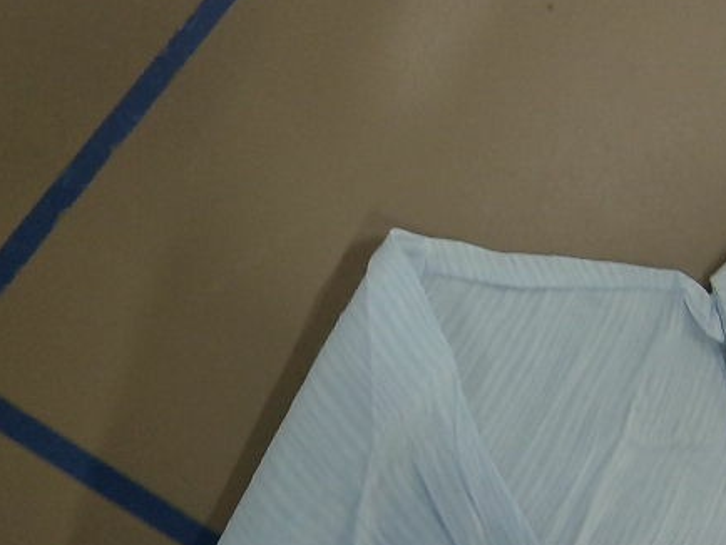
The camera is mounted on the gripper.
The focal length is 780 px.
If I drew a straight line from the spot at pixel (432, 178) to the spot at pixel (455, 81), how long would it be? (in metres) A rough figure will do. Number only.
0.05

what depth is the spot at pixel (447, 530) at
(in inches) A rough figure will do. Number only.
13

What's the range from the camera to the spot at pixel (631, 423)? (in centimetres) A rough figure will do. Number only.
36

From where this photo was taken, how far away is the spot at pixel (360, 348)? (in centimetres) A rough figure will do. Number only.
32

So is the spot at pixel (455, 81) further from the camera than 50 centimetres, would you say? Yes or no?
no

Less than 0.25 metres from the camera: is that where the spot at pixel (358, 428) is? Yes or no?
no

